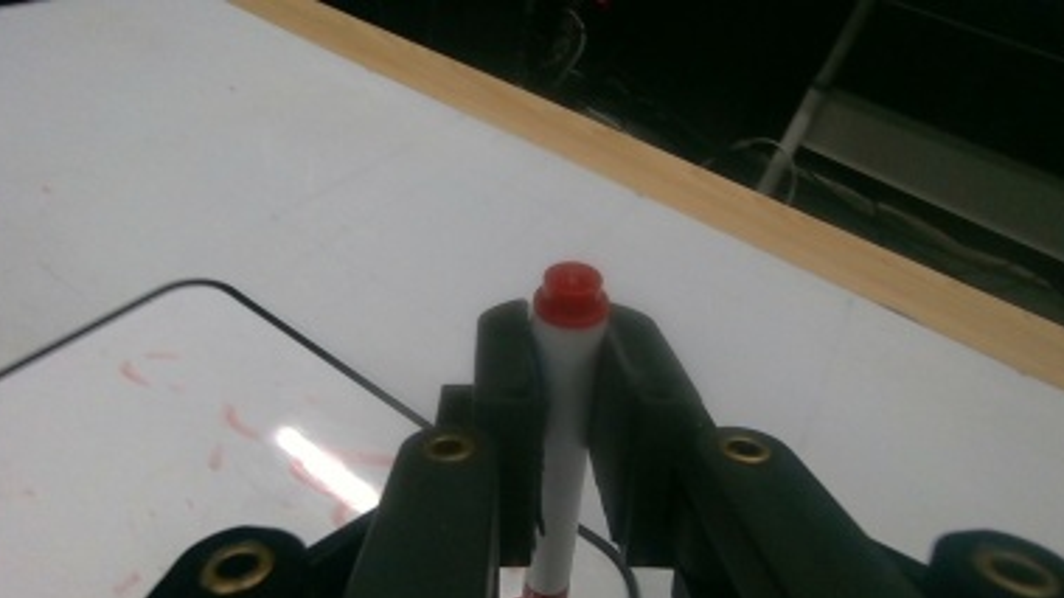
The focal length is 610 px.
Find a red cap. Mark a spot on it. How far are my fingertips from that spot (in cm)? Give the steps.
Where the fingertips would meet: at (558, 372), depth: about 11.2 cm
Red cap: at (571, 299), depth: about 8.9 cm
Forward = object depth - fingertip depth = 8.9 - 11.2 = -2.3 cm
Right of the fingertips: about 0.0 cm
Down from the fingertips: about -1.2 cm
Distance = sqrt(forward^2 + right^2 + down^2) = sqrt((-2.3)^2 + 0.0^2 + (-1.2)^2) = 2.6 cm
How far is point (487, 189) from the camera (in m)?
0.320
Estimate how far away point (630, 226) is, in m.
0.317
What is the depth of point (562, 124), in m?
0.423
